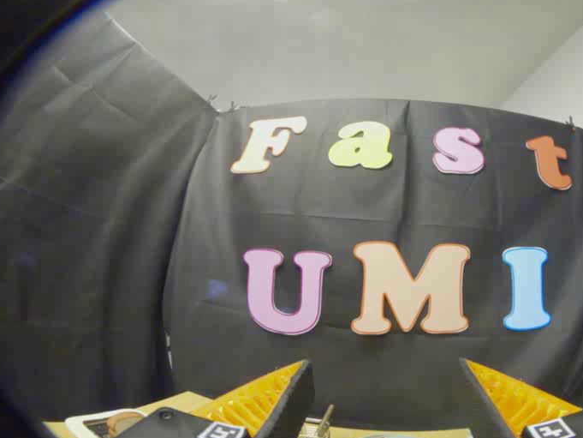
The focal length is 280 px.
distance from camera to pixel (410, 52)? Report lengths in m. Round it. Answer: approx. 1.66 metres
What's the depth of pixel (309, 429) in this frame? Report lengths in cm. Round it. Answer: approx. 49 centimetres
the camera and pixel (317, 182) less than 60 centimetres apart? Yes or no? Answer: no
